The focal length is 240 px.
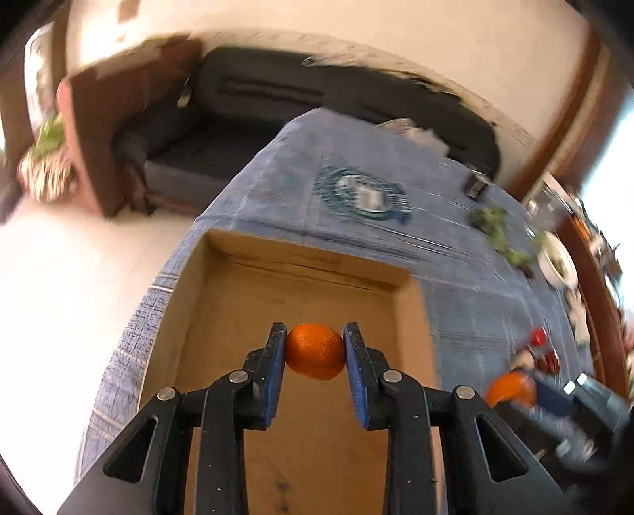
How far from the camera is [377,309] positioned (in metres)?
0.23

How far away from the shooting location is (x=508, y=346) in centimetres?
24.9

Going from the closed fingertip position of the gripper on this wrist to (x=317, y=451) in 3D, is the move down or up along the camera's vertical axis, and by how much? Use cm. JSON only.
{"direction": "down", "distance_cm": 10.4}

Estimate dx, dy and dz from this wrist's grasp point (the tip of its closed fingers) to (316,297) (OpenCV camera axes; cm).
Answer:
(0.1, -0.6, 9.3)

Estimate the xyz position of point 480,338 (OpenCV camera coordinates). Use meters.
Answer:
(0.210, 0.092, 0.249)

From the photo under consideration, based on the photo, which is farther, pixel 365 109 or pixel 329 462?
pixel 365 109

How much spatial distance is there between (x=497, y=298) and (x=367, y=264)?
241 mm

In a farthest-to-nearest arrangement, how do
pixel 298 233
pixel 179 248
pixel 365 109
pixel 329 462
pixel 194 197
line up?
pixel 365 109 → pixel 194 197 → pixel 298 233 → pixel 179 248 → pixel 329 462

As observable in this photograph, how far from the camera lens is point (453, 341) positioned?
0.782 ft

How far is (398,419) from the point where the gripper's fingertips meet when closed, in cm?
7.7

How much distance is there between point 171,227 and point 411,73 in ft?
5.25

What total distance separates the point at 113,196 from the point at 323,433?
1514mm

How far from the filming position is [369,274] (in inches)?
9.17

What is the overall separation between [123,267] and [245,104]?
3.488 ft

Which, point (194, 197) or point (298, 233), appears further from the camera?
point (194, 197)

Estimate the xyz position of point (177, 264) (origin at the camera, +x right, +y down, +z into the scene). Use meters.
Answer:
(-0.136, -0.001, 0.213)

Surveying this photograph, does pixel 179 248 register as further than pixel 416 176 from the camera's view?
No

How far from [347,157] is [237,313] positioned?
1.137 ft

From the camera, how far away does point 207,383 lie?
0.15 metres

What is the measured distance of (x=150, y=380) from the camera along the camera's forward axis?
0.12 m

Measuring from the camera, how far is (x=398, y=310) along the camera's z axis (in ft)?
0.77

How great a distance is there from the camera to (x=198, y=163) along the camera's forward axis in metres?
0.91

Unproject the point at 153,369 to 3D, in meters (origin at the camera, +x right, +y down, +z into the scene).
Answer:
(-0.107, 0.069, 0.125)

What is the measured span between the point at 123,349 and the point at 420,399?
0.22 m

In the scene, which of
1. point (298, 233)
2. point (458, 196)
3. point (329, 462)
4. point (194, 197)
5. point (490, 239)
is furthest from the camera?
point (194, 197)

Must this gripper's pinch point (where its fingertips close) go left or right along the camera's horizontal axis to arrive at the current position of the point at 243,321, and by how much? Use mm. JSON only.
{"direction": "left", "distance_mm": 60}

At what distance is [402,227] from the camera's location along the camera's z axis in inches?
13.08
